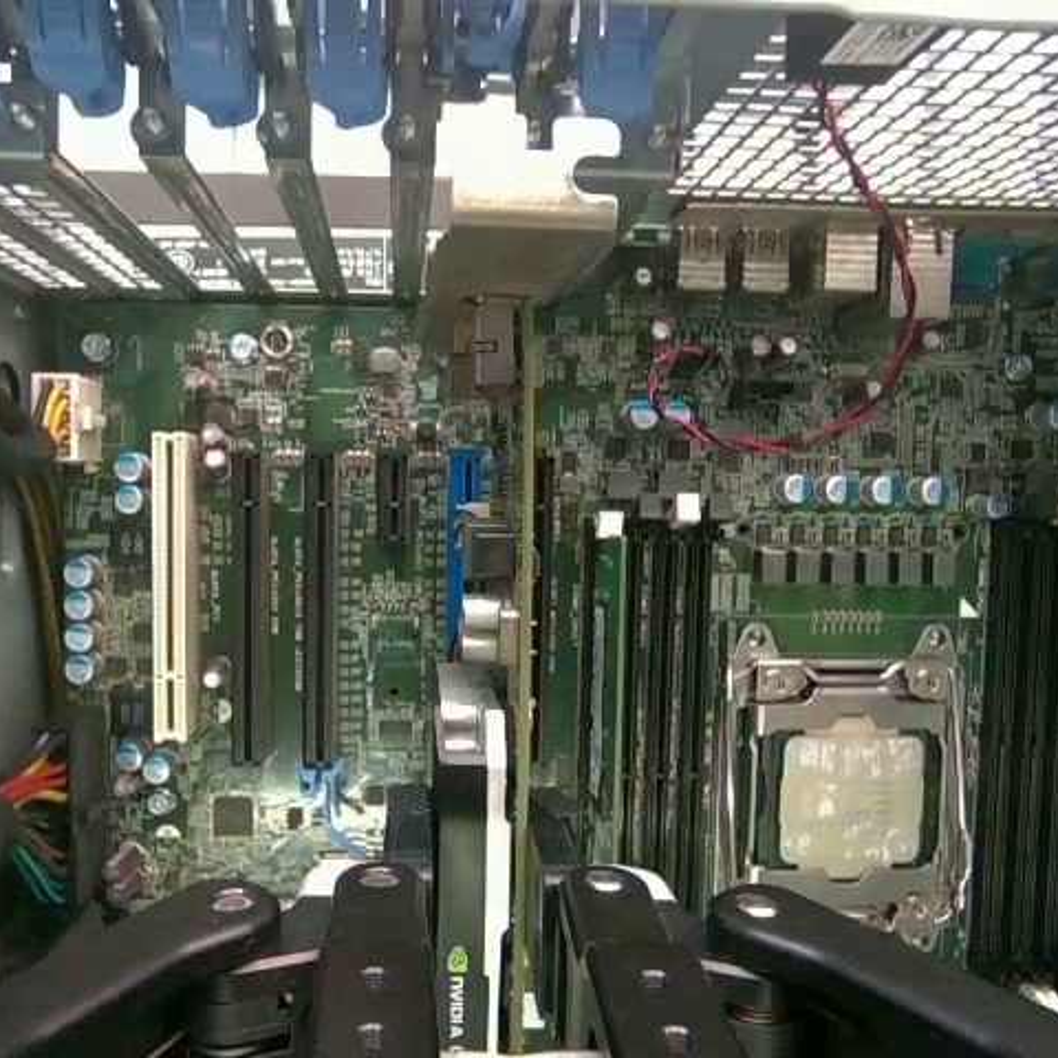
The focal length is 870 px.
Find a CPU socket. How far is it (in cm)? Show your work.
Pixel: (845, 794)
Edge pixels: (726, 785), (962, 785)
Span in pixels = 962 − 726 = 236 px
Physical span ≈ 7.3 cm
Depth = focal length × physical span ÷ span in pixels = 870 × 7.3 ÷ 236 = 26.9 cm
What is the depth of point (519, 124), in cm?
14.0
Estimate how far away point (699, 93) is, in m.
0.155
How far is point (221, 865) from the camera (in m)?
0.255
